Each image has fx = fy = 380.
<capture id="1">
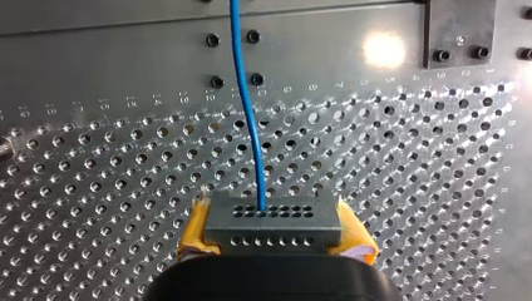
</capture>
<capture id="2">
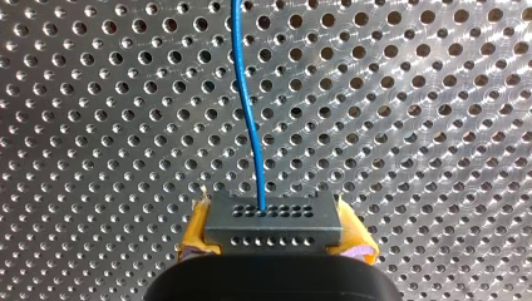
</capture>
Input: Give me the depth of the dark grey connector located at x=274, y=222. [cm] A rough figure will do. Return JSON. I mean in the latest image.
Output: {"value_cm": 11}
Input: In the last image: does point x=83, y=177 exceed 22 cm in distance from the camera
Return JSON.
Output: {"value": true}
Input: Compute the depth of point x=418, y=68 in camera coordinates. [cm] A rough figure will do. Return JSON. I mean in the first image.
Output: {"value_cm": 29}
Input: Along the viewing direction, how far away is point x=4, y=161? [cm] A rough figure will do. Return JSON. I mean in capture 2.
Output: {"value_cm": 30}
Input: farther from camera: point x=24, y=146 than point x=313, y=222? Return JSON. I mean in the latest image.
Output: {"value": true}
